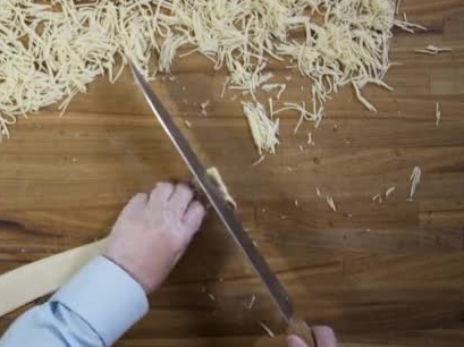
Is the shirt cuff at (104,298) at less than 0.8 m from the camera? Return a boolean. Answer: False
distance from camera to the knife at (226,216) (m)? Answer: Approximately 1.19 m.
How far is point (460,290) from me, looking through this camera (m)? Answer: Approximately 1.26 m.
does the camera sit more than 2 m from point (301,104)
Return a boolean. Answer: False
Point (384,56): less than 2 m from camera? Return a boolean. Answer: True
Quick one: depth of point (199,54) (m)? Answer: Approximately 1.28 m.
